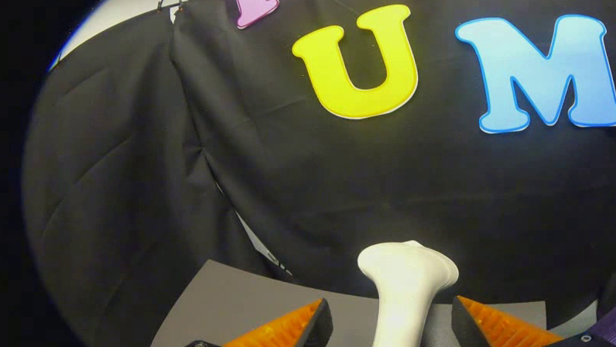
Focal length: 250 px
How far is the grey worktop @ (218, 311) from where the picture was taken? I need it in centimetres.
I'd say 32 cm.
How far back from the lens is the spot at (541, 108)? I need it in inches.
Maybe 13 in.
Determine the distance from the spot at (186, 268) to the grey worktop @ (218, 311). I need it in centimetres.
Roughly 58 cm.
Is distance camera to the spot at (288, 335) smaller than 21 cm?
yep
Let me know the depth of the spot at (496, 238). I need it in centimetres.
Around 48 cm.
